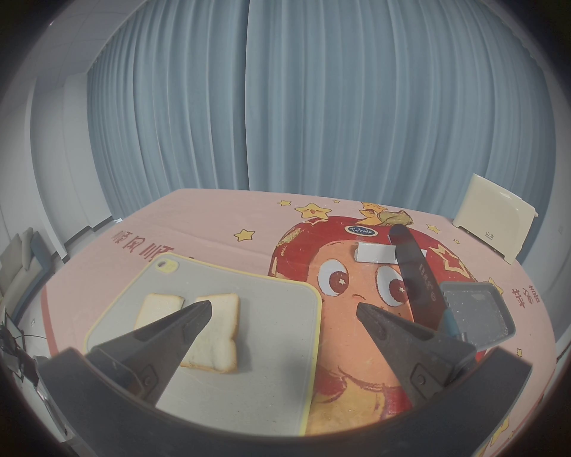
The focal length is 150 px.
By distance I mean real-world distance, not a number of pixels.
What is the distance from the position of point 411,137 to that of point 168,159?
1.741m

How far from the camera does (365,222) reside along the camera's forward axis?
309mm

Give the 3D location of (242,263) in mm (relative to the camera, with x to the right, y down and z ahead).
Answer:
(-60, 49, 209)

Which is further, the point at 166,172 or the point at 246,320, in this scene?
the point at 166,172

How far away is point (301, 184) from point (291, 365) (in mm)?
938

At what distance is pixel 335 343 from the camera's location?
0.392ft

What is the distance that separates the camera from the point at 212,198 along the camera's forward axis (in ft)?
1.397

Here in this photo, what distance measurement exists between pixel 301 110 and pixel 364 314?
3.115ft

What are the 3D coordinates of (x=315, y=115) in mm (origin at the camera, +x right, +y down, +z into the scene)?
(158, -602, 702)

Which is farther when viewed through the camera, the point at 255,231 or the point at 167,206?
the point at 167,206

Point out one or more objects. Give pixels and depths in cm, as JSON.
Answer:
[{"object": "bread", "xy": [218, 339], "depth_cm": 11.8}]

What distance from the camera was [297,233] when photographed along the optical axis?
0.272 metres

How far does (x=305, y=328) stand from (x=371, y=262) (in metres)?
0.138

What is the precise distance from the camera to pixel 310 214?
1.100 feet

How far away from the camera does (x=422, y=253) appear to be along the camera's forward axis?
0.121 m

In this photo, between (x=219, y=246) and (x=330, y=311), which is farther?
(x=219, y=246)

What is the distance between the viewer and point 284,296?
16.2 cm

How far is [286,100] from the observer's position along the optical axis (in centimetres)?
67.6
